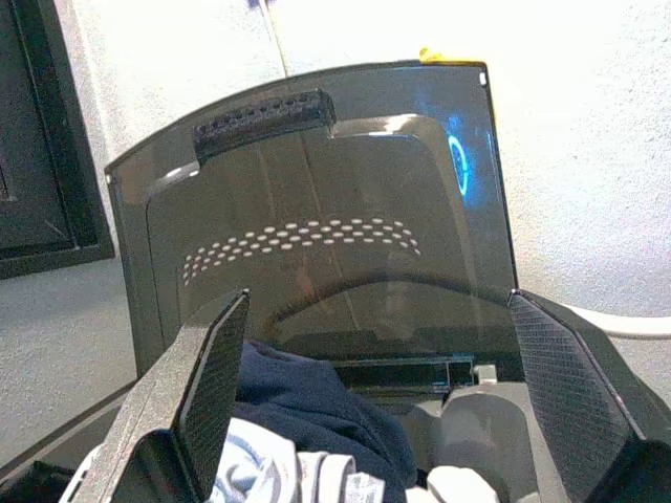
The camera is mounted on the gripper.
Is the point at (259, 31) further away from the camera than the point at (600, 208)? yep
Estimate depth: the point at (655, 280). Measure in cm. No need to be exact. 49
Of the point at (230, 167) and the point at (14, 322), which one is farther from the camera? point at (14, 322)
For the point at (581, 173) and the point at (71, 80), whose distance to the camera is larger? point at (71, 80)
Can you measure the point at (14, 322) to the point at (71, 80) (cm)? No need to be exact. 38
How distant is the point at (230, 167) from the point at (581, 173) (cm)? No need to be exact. 40
